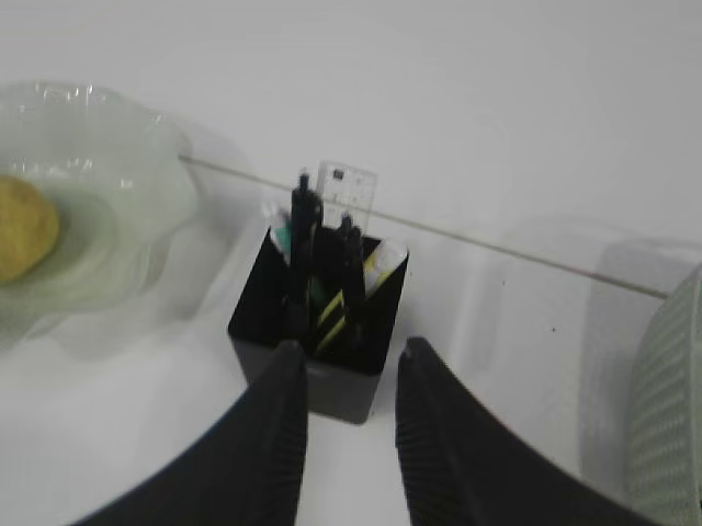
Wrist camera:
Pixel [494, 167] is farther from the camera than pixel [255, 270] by 173 millimetres.
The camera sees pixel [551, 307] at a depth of 375 millimetres.
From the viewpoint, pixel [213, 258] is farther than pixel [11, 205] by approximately 52 millimetres.
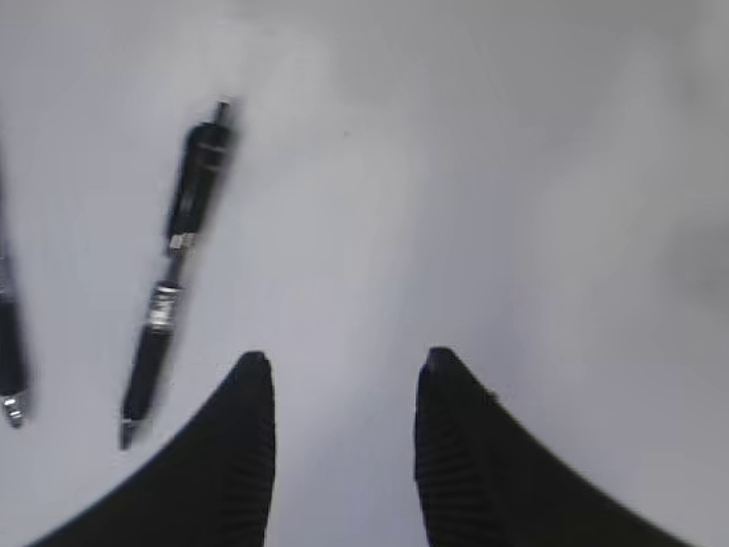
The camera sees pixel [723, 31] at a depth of 220 millimetres.
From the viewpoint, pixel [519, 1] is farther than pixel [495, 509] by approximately 155 millimetres.
